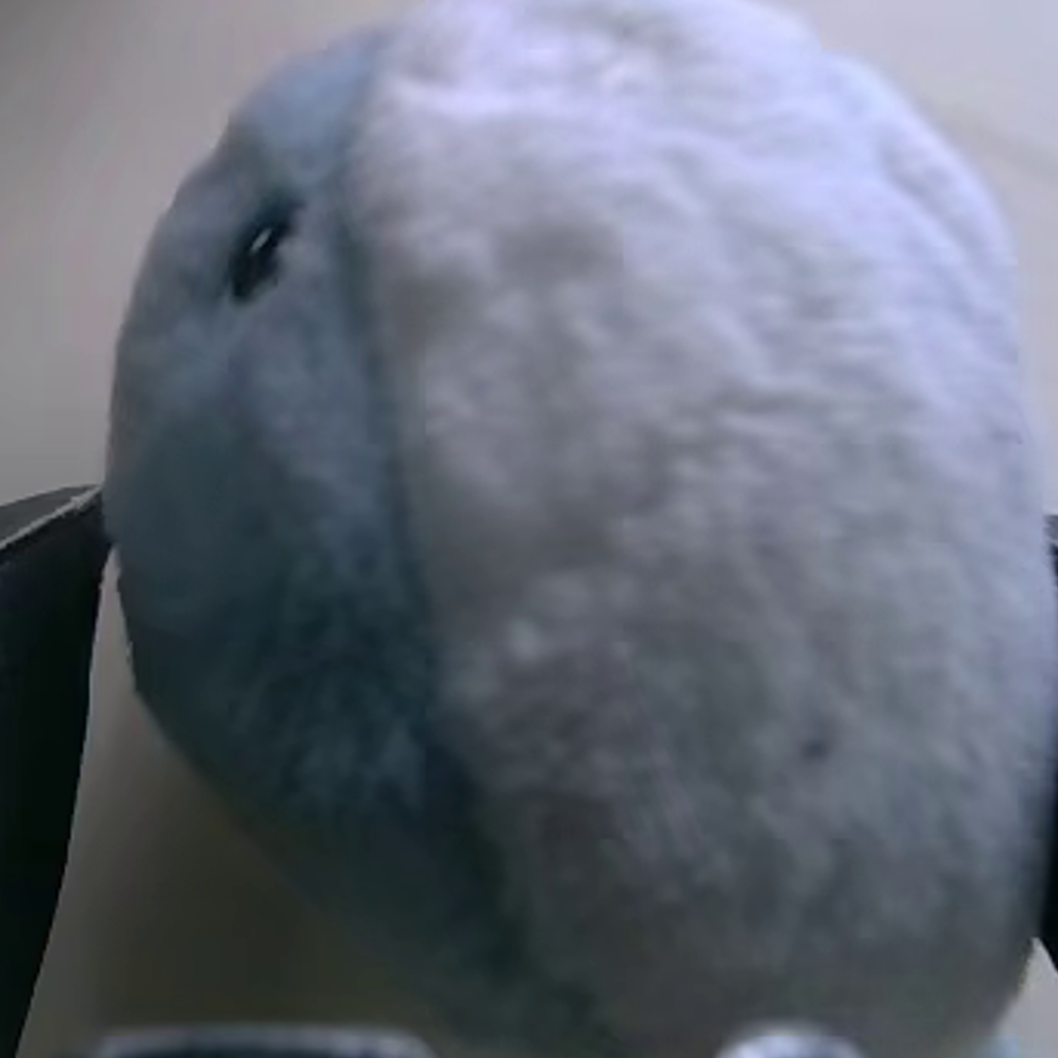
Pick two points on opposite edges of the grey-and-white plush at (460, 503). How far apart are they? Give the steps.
Physical span ≈ 5.9 cm
Edge pixels: (110, 467), (1052, 565)
Apparent span = √((1052 − 110)² + (565 − 467)²) = 947 px
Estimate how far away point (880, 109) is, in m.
0.079
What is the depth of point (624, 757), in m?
0.063
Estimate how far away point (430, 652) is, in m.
0.066
